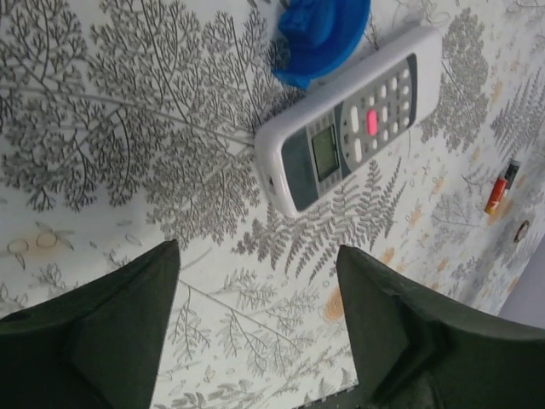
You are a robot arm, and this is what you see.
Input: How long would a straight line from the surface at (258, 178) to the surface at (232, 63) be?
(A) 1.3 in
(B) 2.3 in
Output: B
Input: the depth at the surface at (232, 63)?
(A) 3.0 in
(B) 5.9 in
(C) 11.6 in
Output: B
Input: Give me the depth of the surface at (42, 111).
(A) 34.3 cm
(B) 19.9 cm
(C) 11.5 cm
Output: C
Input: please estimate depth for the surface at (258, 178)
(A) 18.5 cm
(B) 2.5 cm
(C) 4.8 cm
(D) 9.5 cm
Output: A
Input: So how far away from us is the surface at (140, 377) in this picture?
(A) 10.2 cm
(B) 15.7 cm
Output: A
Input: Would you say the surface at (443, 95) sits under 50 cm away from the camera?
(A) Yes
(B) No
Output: A
